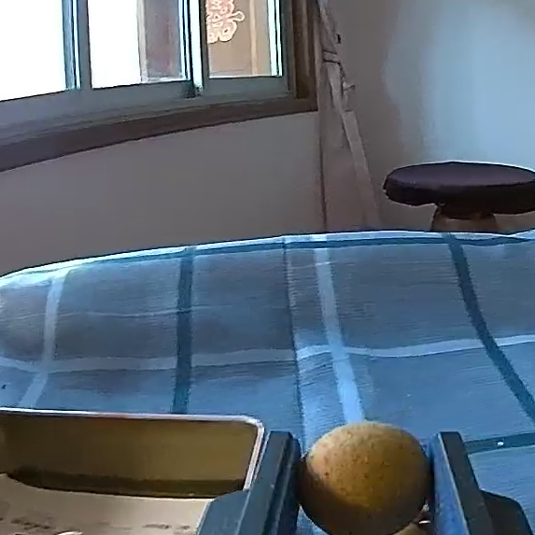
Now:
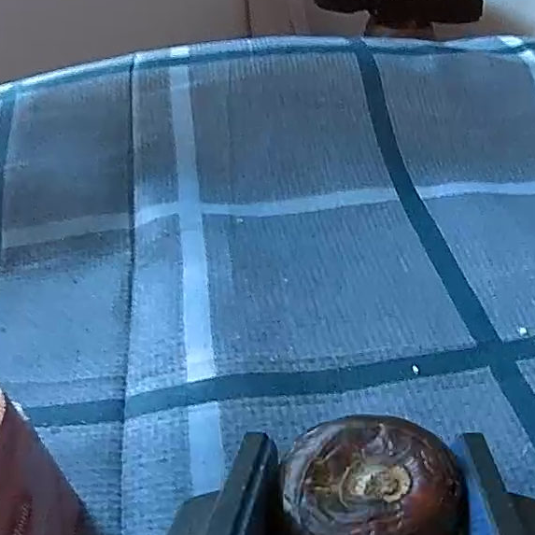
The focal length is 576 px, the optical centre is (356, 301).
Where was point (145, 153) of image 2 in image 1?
[299, 309]
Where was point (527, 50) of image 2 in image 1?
out of view
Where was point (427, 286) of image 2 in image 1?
[505, 399]
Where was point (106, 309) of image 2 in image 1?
[282, 409]
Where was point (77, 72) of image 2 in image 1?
[241, 245]
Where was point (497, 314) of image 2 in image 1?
out of view
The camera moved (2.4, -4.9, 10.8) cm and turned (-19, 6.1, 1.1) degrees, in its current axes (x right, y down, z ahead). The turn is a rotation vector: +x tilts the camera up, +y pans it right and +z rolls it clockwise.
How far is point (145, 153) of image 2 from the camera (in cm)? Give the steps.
Same point in image 1: (299, 309)
Lens distortion: too large to triangulate
Depth ≈ 27.3 cm
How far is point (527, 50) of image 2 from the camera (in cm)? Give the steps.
Same point in image 1: out of view, so can't triangulate
Depth ≈ 32.4 cm
